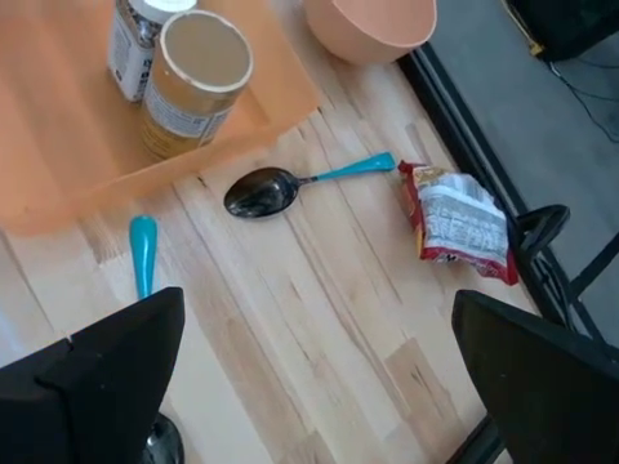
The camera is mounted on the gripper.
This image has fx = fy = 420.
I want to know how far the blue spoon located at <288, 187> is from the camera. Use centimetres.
37.3 cm
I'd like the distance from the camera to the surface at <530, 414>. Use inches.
3.2 in
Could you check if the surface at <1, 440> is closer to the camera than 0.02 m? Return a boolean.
false
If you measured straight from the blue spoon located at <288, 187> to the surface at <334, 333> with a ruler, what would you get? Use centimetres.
13.5 cm
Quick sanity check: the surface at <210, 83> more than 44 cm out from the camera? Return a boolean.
false
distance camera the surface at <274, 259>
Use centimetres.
36.3 cm
